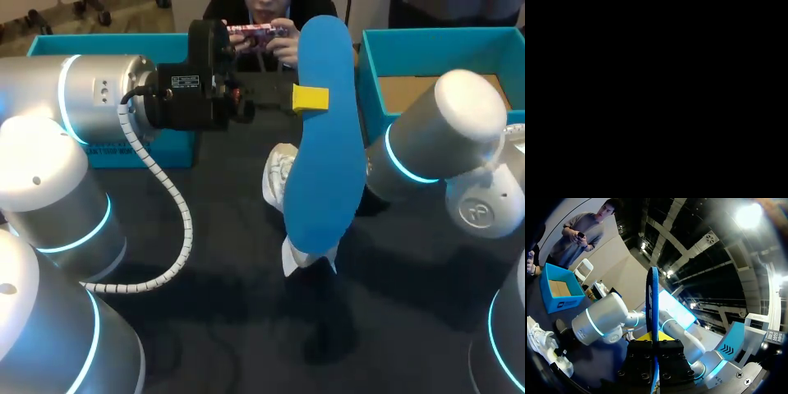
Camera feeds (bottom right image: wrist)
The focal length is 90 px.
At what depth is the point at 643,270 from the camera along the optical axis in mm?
2372

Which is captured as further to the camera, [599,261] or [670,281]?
[670,281]

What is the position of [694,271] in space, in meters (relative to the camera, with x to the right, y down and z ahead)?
(2.369, -1.664, 4.853)

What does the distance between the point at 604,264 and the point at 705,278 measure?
5164 mm

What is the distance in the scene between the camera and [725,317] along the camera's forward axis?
493.1 cm

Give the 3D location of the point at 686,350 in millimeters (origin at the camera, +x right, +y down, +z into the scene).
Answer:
(114, 199, 273)

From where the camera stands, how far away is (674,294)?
23.239 ft

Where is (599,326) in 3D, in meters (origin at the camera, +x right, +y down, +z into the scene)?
(-0.156, 0.078, 0.187)

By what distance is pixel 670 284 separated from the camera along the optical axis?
7673mm

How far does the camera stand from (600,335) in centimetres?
19.6

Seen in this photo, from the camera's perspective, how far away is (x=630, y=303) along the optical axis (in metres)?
2.231

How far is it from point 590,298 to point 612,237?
1645mm

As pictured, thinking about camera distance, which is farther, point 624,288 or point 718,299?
point 718,299

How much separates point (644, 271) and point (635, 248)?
6.263m

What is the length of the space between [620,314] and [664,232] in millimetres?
5470

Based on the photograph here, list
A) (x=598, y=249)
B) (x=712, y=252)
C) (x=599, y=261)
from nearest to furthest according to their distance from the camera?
(x=598, y=249), (x=599, y=261), (x=712, y=252)

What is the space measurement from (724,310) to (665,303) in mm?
5516

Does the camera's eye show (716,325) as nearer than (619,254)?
No

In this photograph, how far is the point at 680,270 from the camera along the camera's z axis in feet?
18.879

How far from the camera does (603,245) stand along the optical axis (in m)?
1.658

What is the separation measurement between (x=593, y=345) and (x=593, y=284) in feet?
4.990

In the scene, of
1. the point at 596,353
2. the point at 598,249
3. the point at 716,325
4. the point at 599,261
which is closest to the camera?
the point at 596,353

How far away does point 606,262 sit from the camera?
6.722 ft
